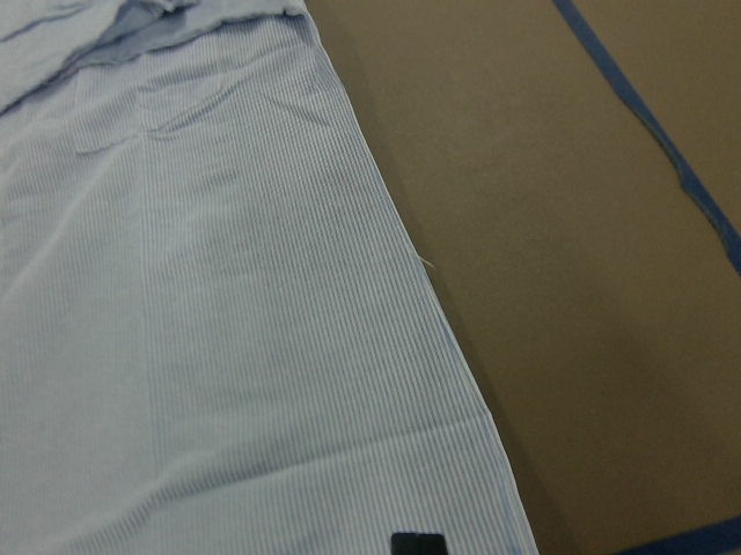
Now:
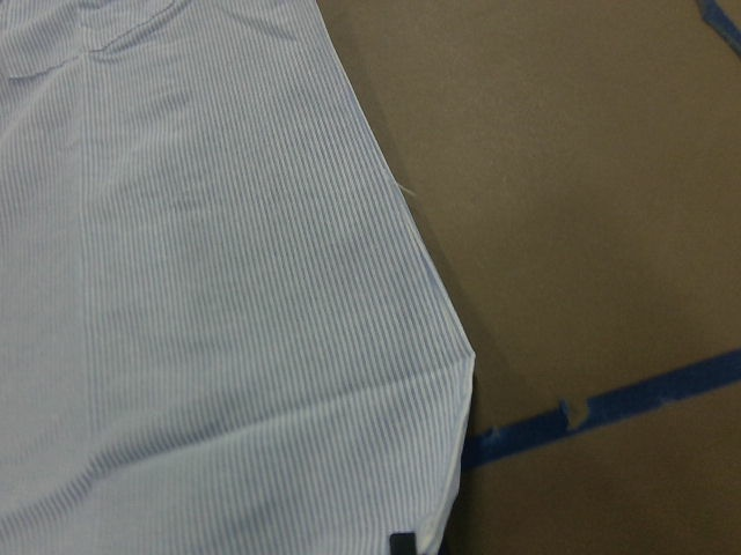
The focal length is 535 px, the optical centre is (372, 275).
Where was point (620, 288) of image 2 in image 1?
[604, 453]
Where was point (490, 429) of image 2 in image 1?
out of view
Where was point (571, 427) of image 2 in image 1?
out of view
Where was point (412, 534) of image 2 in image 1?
out of view
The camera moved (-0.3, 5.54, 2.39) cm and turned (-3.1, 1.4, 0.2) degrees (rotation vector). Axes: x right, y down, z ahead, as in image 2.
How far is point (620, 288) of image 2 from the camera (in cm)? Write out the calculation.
In image 1: (604, 453)
Lens distortion: small
With the camera's turn undone = (604, 453) rotated by (3.1, -1.4, -0.2) degrees = (586, 419)
Parallax in y = 419 − 288 = 131 px
Pixels from centre = 419 − 275 = 144 px
Depth = (focal length × move down − pixels from centre × move ahead) / parallax = (535 × 5.54 − 144 × 2.39) / 131 = (2963.9 − 344.16) / 131 = 2619.74 / 131 = 20.0 cm
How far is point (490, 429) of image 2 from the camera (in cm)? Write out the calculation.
In image 1: out of view, so can't triangulate
Estimated depth ≈ 19.0 cm
